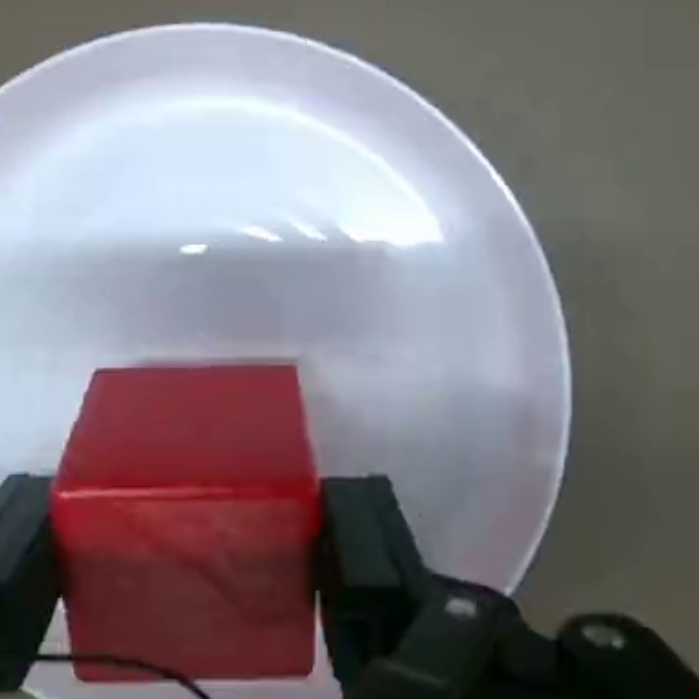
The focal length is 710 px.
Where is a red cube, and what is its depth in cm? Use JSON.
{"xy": [188, 490], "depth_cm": 12.5}
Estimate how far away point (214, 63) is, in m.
0.18
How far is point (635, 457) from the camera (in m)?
0.19
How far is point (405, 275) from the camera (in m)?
0.19
